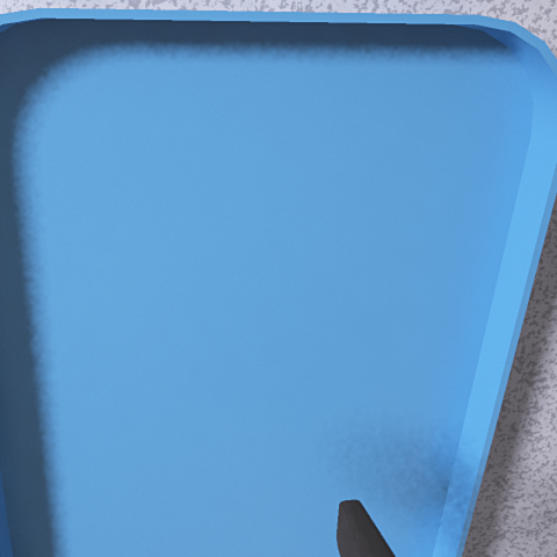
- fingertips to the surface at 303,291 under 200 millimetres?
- yep
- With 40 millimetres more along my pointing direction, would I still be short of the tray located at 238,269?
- yep
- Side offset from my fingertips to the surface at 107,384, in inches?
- left by 0.8 inches
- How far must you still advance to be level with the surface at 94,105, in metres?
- approximately 0.094 metres
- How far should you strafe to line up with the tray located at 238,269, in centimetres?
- right by 2.7 centimetres
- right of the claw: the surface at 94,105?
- nope
